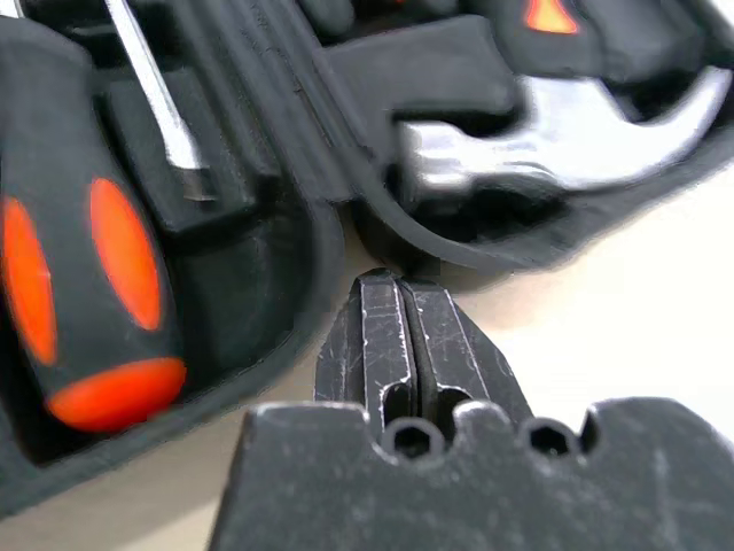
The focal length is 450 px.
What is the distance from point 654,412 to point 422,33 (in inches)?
4.26

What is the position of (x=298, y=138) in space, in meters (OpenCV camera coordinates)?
(-0.014, -0.030, 0.102)

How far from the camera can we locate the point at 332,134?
100 millimetres

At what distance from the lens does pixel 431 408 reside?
6.5cm

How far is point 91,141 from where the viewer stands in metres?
0.092

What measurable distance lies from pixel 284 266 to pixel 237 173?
26 millimetres

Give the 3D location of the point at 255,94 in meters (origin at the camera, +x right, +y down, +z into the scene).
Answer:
(-0.026, -0.042, 0.108)

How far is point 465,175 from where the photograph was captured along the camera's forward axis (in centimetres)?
10.7

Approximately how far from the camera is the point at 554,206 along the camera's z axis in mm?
111

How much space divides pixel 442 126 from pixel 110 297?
0.081 meters

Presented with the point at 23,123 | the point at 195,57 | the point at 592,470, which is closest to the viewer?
the point at 592,470

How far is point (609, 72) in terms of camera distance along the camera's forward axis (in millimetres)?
128

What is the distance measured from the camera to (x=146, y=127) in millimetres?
101

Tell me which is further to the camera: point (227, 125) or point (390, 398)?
point (227, 125)

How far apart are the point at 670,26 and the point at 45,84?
0.572ft

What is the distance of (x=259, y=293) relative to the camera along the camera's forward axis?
101mm

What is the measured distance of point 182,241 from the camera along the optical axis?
10.0 cm

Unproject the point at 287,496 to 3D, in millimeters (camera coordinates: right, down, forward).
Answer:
(-7, 21, 42)

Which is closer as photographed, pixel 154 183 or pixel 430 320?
pixel 430 320

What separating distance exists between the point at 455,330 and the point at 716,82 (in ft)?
0.390

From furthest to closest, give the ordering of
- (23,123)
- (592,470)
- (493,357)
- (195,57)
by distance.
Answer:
(195,57)
(23,123)
(493,357)
(592,470)

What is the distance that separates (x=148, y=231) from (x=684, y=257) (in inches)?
5.69

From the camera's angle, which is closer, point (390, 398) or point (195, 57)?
point (390, 398)
